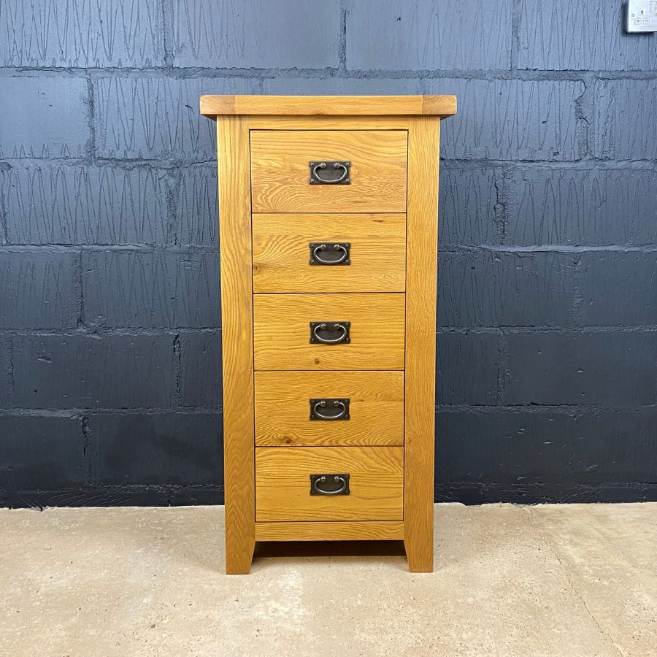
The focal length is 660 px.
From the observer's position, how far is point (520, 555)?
1951 mm

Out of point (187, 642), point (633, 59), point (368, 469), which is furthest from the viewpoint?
point (633, 59)

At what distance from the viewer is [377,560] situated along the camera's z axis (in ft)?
6.35

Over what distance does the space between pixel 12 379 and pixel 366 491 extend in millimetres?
1285

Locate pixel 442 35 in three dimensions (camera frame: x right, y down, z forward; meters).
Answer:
(0.37, -0.95, 2.16)

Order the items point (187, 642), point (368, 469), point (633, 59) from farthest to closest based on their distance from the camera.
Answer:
point (633, 59), point (368, 469), point (187, 642)

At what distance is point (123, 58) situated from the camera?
2.14 meters

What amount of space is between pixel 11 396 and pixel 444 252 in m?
1.56

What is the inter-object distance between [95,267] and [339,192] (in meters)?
0.95

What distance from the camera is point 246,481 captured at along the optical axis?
1.84 m

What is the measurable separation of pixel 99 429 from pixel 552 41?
2000 millimetres

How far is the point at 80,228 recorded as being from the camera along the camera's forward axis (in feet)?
7.23

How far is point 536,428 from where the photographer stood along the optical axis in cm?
232

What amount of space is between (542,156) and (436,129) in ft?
2.14

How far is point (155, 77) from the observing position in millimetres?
2148

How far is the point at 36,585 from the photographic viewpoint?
1.79 meters

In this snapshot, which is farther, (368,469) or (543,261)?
(543,261)

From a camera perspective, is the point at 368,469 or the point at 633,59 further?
the point at 633,59

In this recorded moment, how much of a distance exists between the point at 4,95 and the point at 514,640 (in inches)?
86.2

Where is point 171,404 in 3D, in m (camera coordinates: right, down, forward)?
(-0.54, 0.26, 2.29)

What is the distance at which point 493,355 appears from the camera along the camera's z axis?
2.29 metres

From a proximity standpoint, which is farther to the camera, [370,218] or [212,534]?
[212,534]

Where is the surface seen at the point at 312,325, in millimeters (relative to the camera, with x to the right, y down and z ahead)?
(-44, -7, 1791)
